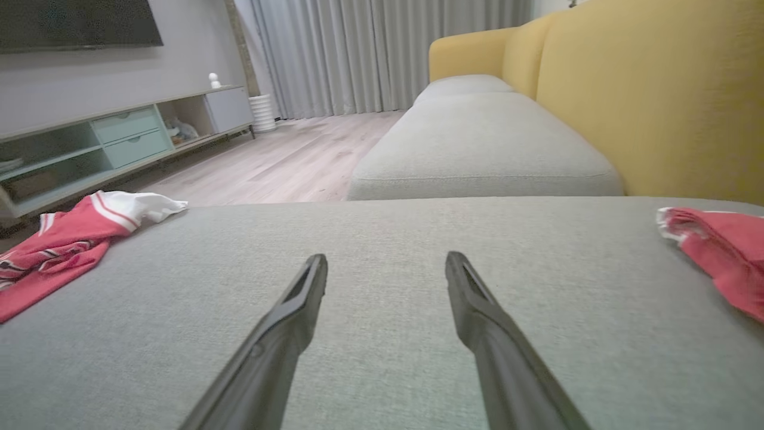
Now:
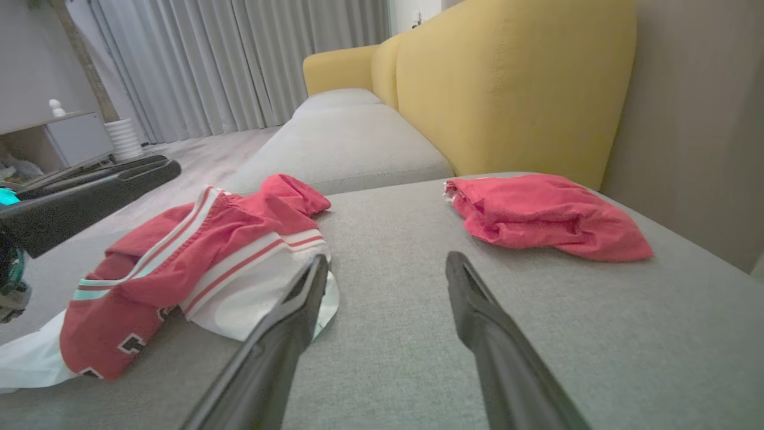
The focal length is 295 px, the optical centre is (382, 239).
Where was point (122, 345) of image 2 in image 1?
hidden
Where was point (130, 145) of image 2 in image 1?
[266, 118]
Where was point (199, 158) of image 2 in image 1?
[320, 136]
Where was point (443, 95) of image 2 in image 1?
[622, 87]
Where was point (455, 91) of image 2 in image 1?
[647, 82]
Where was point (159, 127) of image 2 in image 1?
[290, 104]
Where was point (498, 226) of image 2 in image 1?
out of view
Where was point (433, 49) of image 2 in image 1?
[612, 29]
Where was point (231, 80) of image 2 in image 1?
[358, 63]
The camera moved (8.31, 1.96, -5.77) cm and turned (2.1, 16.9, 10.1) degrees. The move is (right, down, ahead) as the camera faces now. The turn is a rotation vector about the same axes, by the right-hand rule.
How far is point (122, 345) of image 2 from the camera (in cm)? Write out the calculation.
In image 1: hidden, so can't triangulate
Depth by eye ≈ 19.8 cm
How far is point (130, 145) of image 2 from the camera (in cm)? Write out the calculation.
In image 1: (266, 118)
Lens distortion: small
Without the rotation = (266, 118) rotated by (-2.1, -16.9, -10.1) degrees = (128, 143)
Disparity in x = 128 − 130 = -2 px, too small to triangulate
Depth by eye ≈ 273.1 cm
